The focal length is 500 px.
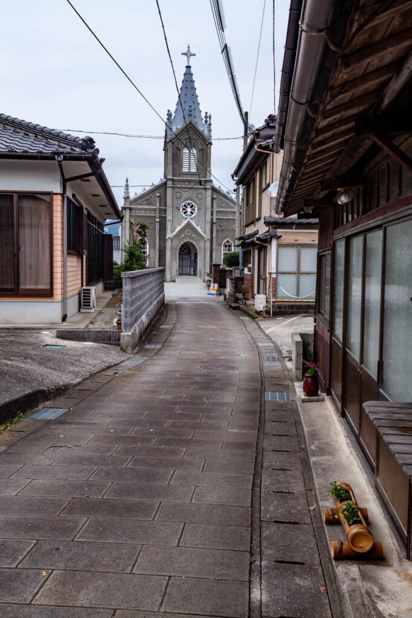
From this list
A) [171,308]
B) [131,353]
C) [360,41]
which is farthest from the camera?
[171,308]

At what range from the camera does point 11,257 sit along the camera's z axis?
13078 millimetres

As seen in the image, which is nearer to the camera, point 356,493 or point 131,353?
point 356,493

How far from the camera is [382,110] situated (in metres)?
3.40

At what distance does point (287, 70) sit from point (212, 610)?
3349 millimetres

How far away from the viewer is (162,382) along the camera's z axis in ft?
30.3

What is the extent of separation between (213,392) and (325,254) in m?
3.16

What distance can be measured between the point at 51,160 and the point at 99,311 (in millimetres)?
5477

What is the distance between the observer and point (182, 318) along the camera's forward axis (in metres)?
19.4

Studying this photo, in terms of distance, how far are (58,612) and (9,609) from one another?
292mm

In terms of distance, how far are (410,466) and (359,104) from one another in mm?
2321

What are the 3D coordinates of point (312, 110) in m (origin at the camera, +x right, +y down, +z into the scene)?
(0.64, -1.20, 3.02)

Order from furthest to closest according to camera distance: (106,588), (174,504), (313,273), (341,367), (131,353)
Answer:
(313,273)
(131,353)
(341,367)
(174,504)
(106,588)

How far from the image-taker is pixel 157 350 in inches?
504

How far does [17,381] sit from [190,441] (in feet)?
11.0

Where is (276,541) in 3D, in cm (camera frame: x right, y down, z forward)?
(55, 179, 383)

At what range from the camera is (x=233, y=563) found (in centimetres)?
348

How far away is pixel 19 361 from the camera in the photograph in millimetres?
9273

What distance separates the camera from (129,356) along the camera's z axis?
1178 cm

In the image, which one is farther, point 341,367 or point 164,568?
point 341,367

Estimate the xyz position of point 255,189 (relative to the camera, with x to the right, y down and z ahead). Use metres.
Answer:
(2.38, -5.80, 24.05)

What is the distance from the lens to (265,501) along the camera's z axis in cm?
450

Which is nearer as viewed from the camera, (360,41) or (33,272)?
(360,41)
